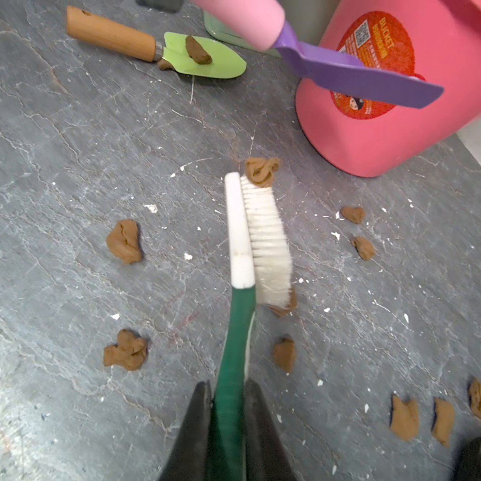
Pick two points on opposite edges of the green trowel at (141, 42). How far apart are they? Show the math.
Real span ≈ 18.8 cm
Edges: (66, 25), (246, 67)
Apparent span = √((246 - 66)² + (67 - 25)²) = 185 px
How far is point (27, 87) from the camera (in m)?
0.239
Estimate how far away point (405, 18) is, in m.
0.200
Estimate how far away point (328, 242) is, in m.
0.292
